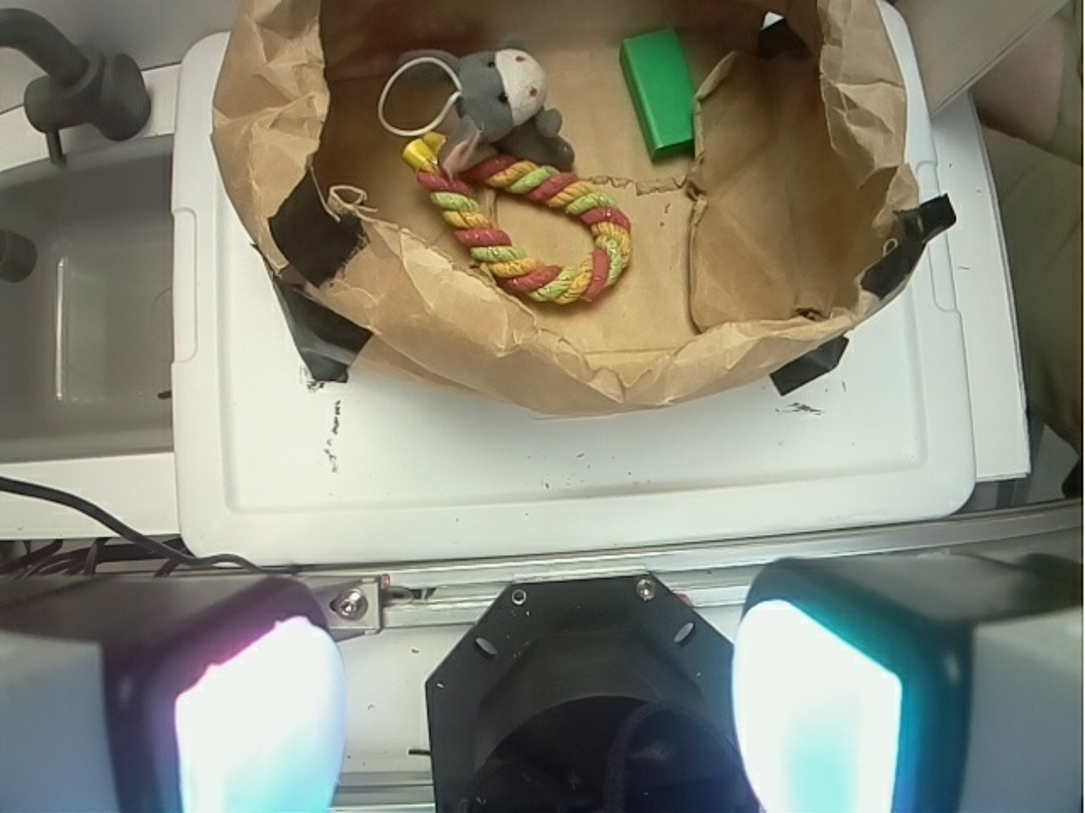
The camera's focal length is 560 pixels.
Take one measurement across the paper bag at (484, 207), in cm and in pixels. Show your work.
Real size ~ 22.1 cm
Opposite edges: (236, 207), (914, 207)
Size in the image = 914 - 236 = 678 px
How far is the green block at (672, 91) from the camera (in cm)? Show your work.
Real size ~ 3.1 cm
Opposite edges: (634, 103), (694, 86)
Size in the image = sqrt((694 - 634)**2 + (103 - 86)**2) = 62 px
Depth = focal length * real size / size in the image = 560 * 3.1 / 62 = 28.0 cm
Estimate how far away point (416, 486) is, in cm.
27.8
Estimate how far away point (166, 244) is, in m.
0.36
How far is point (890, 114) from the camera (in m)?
0.18
